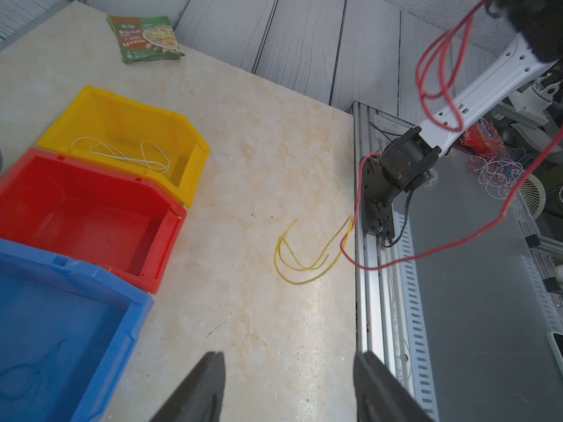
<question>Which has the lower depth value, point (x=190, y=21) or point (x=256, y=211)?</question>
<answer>point (x=256, y=211)</answer>
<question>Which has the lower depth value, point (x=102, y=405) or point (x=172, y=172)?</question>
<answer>point (x=102, y=405)</answer>
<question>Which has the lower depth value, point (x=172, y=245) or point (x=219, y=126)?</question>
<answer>point (x=172, y=245)</answer>
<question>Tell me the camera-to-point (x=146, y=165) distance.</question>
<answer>approximately 15.6 inches</answer>
